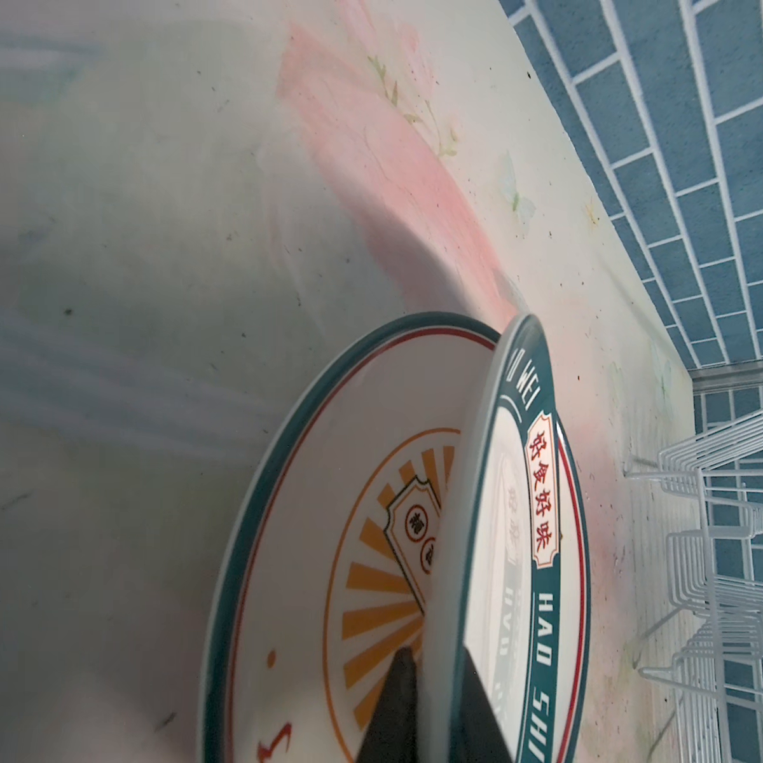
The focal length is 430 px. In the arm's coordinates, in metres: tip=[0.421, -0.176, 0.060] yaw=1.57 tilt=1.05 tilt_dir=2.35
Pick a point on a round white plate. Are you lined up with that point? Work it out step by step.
Round white plate: at (324, 589)
Going straight down, the gripper lands at: (309, 632)
Offset right in the picture ≈ 0.004 m
Offset up in the picture ≈ 0.010 m
Picture right, in the arm's axes = (cos(yaw), sin(yaw)) = (cos(1.57), sin(1.57)) = (0.001, 1.000)
Picture up, in the arm's axes = (-sin(yaw), cos(yaw)) = (-1.000, 0.001)
Move = offset right × picture right + offset up × picture up = 0.004 × (0.001, 1.000) + 0.010 × (-1.000, 0.001) = (-0.010, 0.004) m
Target = tip + move = (0.421, -0.176) + (-0.010, 0.004) = (0.411, -0.172) m
Length of the move = √((-0.010)² + 0.004²) = 0.011 m
Lined up (within 0.02 m)? 0.011 < 0.02, so yes
